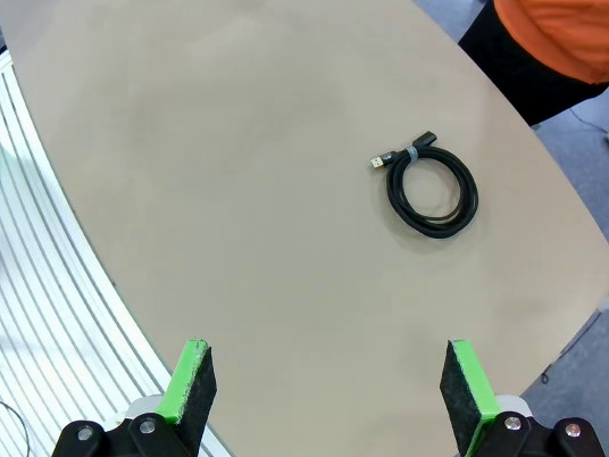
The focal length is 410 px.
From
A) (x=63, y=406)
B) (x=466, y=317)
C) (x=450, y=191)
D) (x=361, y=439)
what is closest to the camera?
(x=361, y=439)

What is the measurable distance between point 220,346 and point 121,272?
0.156 m

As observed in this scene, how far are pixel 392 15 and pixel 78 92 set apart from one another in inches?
19.42

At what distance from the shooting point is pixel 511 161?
1.757ft

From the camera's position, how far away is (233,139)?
0.524 meters

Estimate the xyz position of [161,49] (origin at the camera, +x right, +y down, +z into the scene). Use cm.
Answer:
(-21.2, -26.8, 55.4)

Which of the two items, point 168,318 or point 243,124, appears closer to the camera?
point 168,318

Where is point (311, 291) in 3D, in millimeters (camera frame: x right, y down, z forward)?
(9, 74, 484)

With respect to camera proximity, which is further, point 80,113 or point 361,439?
point 80,113

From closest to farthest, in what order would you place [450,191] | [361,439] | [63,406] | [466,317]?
[361,439]
[466,317]
[450,191]
[63,406]

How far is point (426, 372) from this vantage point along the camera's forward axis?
467 millimetres

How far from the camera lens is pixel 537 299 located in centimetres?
49.3

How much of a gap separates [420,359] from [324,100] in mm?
357

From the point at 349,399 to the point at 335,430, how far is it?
1.62 inches

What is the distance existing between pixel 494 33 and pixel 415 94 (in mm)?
301

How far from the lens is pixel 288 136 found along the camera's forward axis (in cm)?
52.7

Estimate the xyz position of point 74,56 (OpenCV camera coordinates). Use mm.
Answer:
(-366, -279, 551)

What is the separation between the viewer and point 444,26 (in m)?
1.677

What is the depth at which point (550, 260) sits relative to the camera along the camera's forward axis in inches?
19.91

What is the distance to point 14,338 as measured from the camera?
0.589 m

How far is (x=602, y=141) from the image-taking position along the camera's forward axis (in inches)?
61.22

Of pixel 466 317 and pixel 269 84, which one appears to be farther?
pixel 269 84

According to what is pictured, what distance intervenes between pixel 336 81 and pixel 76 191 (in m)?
0.386
